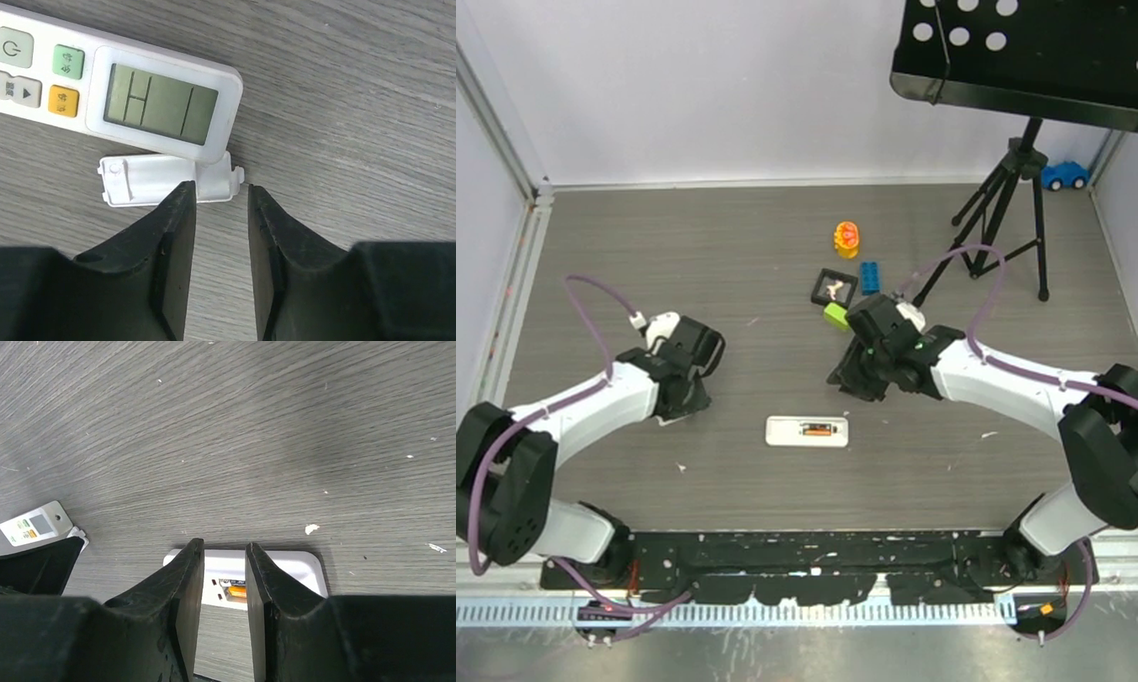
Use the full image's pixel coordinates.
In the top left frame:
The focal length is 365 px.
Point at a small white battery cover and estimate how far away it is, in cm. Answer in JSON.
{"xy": [139, 178], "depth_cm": 15.8}
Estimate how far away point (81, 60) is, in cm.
12.1
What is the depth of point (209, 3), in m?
0.133
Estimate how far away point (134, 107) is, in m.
0.128
